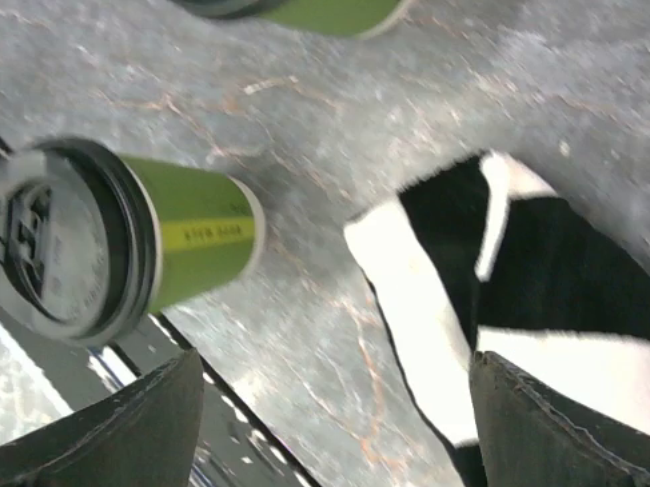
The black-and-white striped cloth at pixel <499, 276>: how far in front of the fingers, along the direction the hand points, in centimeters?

7.3 cm.

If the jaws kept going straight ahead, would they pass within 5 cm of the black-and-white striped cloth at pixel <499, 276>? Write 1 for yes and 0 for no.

0

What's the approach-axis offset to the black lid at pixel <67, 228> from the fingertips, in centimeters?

8.5 cm.

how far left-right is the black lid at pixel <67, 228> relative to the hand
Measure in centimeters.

10.8 cm left.

